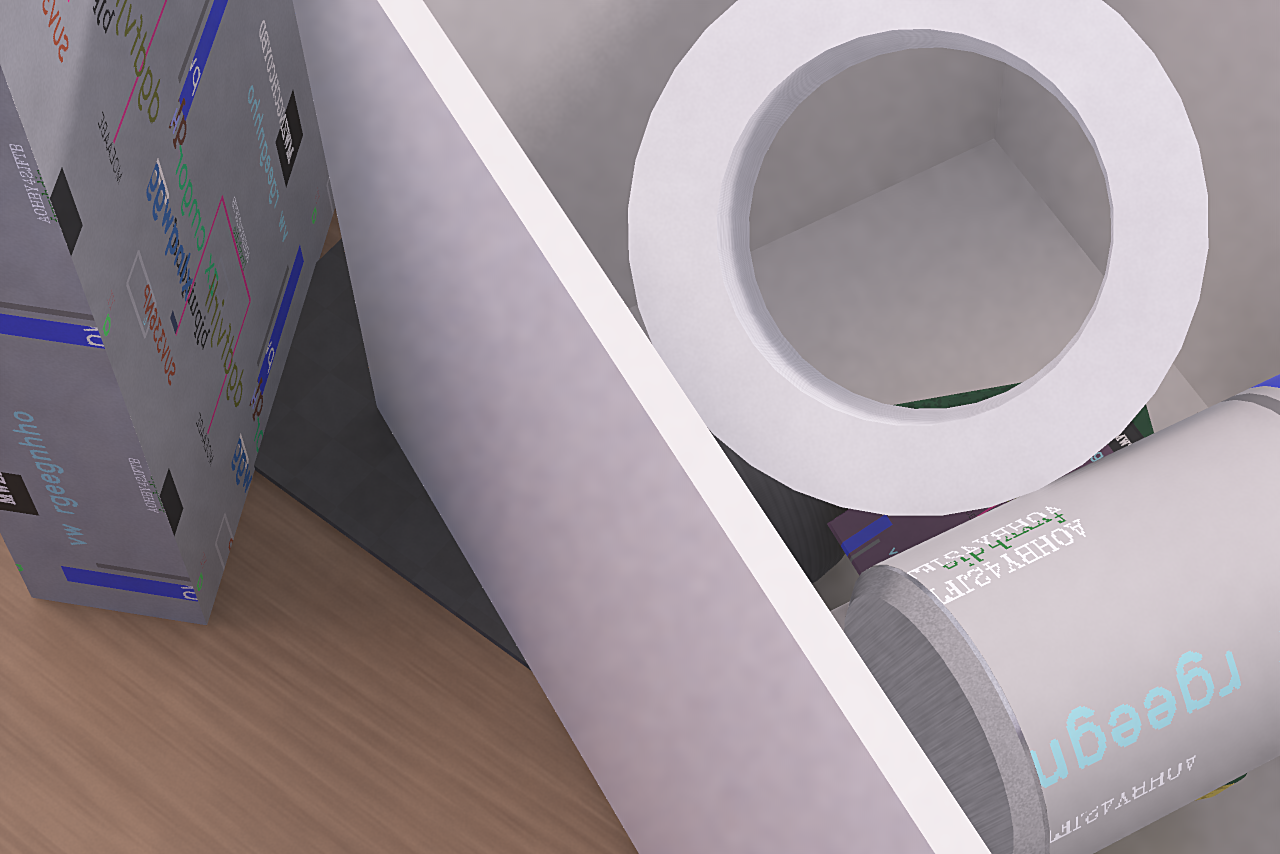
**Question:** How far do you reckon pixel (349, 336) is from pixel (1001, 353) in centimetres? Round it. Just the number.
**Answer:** 18

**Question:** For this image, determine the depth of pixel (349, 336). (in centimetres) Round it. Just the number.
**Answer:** 69

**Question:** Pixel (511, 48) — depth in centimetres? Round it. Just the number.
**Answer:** 57

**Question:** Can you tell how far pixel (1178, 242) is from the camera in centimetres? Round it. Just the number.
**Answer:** 47

